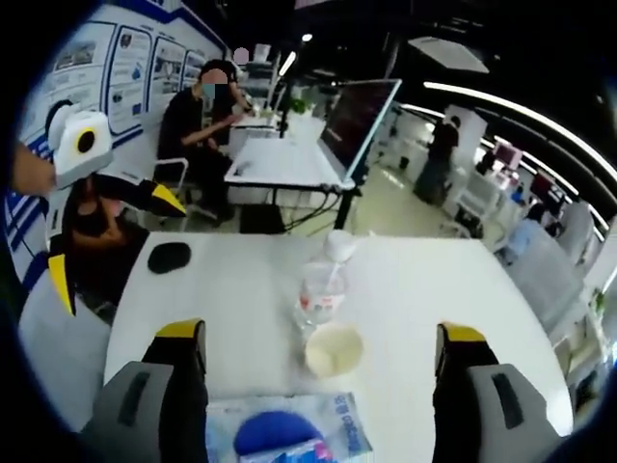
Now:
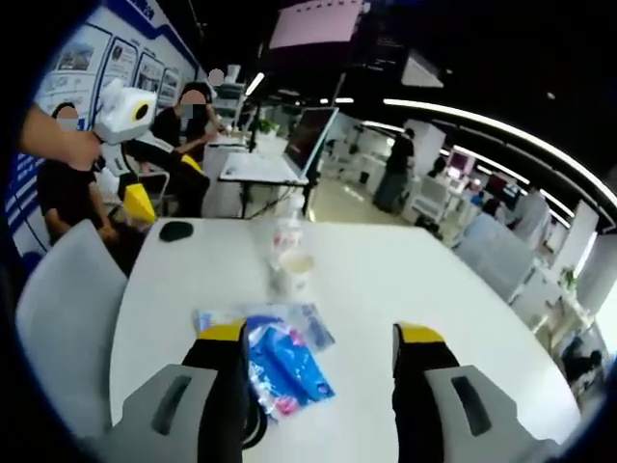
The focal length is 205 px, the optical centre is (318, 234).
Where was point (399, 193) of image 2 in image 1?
[441, 183]
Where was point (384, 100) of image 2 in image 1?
[424, 83]
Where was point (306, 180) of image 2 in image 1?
[351, 184]
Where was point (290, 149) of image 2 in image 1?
[328, 135]
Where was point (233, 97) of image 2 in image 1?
[266, 77]
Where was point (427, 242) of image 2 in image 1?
[484, 261]
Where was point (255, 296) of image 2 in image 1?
[271, 374]
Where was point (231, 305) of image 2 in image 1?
[236, 387]
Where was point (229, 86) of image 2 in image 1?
[260, 65]
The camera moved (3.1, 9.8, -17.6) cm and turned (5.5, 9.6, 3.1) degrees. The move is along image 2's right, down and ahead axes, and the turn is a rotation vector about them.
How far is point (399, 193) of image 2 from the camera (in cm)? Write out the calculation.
Same point in image 1: (441, 183)
Lens distortion: too large to triangulate
Depth ≈ 345.5 cm
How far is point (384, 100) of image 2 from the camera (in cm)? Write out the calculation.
Same point in image 1: (424, 83)
Lens distortion: too large to triangulate
Depth ≈ 423.1 cm
